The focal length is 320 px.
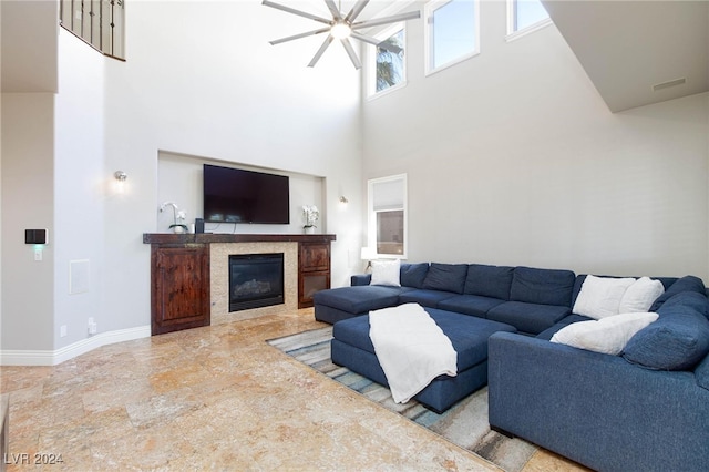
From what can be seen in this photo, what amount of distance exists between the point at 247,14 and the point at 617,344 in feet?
20.4

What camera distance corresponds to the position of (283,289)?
5.52 m

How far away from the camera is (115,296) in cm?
396

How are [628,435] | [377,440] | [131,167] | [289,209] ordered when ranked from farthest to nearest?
[289,209] > [131,167] > [377,440] > [628,435]

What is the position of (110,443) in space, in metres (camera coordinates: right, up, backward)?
(-1.51, -1.29, -1.99)

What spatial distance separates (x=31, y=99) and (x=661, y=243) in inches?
266

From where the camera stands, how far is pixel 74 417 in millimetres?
2289

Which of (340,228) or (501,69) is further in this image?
(340,228)

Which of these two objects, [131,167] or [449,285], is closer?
[131,167]

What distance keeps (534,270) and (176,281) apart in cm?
472

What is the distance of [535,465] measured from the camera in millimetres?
1800

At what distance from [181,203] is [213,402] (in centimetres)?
319

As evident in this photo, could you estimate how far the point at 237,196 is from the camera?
513 cm

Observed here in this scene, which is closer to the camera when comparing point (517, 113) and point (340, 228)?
point (517, 113)

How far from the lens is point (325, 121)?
20.4 feet

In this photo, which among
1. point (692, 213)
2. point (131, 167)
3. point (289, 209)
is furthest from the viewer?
point (289, 209)

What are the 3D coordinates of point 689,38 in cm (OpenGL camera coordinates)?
(238, 140, -228)

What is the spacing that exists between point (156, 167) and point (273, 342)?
2.78 m

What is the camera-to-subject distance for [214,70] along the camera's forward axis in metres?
4.84

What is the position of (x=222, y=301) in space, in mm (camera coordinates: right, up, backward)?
(-1966, -979, -4777)

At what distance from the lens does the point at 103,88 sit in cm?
387

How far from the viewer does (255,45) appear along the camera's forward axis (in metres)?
5.29

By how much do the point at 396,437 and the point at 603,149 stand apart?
4.00 m
